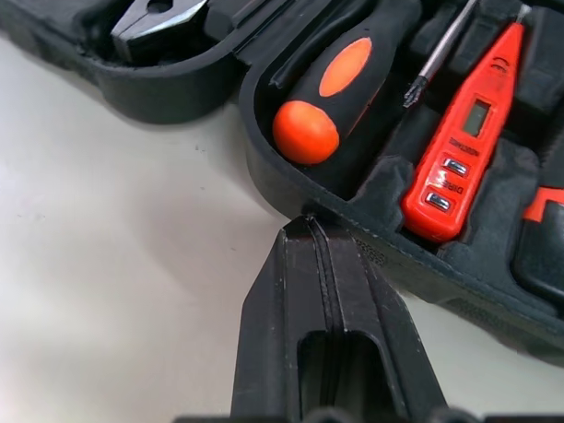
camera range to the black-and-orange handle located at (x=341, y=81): 10.5 cm
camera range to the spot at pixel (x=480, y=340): 11.0 cm
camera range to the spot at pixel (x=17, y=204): 10.6 cm
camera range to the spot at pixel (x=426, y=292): 9.8 cm
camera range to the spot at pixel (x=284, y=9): 11.5 cm
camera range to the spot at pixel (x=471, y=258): 9.3 cm
